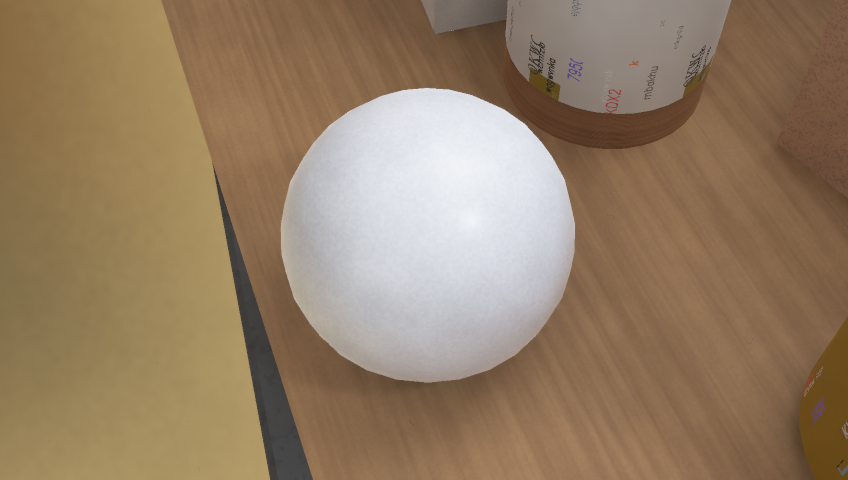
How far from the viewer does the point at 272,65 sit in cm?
30.2

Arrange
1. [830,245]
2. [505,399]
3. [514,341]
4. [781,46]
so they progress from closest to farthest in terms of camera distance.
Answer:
[514,341] → [505,399] → [830,245] → [781,46]

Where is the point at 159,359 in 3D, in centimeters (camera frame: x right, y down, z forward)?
(-32.0, 14.5, 117.8)

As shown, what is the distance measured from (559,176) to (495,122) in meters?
0.020

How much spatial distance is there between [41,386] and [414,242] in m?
1.085

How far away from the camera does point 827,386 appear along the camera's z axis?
208 millimetres

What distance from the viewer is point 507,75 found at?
0.290 metres

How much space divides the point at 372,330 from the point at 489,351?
2.5cm

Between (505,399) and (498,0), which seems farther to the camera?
(498,0)

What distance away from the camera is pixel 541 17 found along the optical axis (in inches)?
9.99

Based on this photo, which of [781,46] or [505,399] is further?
[781,46]

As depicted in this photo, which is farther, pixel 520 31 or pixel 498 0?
pixel 498 0

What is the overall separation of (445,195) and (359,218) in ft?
0.058

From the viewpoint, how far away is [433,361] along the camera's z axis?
7.97 inches

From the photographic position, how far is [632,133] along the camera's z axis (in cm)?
27.5

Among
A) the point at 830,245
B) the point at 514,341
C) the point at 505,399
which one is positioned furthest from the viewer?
the point at 830,245

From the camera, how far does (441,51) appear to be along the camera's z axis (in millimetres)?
304

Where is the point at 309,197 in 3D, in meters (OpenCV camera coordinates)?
(-0.024, -0.009, 0.202)

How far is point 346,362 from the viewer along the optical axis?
0.242 metres

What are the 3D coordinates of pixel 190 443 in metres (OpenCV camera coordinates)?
(-0.268, 0.233, 1.115)

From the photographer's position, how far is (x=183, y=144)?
1375 mm

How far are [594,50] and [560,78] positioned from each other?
0.052 ft

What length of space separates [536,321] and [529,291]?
0.011 metres
